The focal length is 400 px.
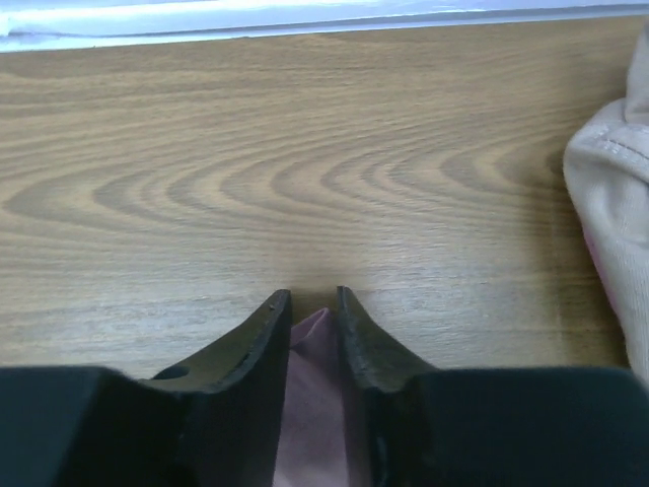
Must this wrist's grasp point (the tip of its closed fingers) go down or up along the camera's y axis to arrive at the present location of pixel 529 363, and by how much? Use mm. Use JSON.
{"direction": "down", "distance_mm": 25}

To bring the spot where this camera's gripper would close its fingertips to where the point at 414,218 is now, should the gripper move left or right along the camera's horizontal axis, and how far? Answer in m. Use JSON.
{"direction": "right", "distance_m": 0.039}

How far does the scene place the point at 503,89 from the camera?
0.526 ft

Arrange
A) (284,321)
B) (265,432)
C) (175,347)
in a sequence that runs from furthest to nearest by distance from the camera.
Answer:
(175,347) > (284,321) > (265,432)

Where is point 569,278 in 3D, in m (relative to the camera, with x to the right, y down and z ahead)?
(0.093, 0.012, 0.153)

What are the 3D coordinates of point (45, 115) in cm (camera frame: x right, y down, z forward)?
(-11.3, -5.3, 16.0)

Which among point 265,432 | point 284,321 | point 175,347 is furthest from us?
point 175,347

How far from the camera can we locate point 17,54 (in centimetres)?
16.2

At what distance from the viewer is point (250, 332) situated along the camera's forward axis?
10.0cm

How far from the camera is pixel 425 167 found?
0.157 meters

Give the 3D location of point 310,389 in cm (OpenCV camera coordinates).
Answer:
(-0.6, 5.0, 14.0)

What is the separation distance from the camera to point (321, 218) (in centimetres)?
15.5

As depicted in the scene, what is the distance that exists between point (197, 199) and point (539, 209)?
133 mm

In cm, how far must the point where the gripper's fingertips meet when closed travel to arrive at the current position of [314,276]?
0.9

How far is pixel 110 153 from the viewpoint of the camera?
0.157 meters

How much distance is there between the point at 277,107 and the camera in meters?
0.159

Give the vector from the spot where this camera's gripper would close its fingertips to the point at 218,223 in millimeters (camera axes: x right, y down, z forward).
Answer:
(-36, -28, 6)

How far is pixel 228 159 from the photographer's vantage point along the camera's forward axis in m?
0.157

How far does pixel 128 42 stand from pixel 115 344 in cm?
12.3

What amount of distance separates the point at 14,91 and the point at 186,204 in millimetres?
86

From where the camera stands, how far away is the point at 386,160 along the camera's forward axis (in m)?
0.157

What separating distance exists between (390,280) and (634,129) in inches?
3.49

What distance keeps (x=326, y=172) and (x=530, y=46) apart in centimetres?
10.0

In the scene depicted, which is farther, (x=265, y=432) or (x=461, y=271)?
(x=461, y=271)

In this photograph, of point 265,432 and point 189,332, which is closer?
point 265,432

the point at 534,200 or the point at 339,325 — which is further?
the point at 534,200

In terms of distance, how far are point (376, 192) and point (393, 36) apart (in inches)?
2.59
